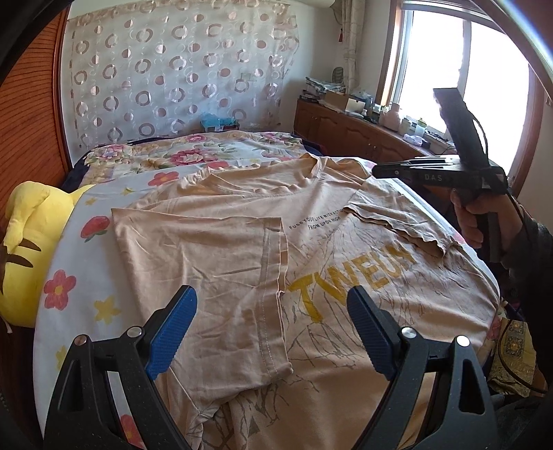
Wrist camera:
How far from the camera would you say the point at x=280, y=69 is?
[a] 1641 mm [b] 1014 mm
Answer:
a
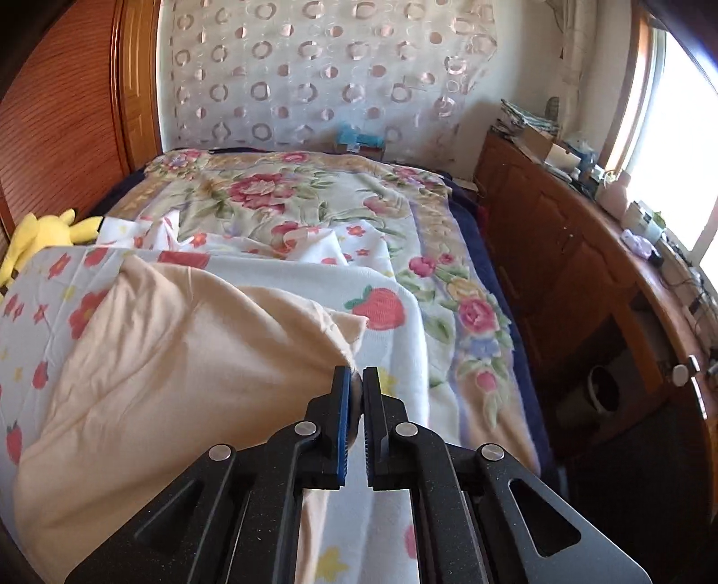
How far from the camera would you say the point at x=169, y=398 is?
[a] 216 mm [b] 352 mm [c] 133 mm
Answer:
c
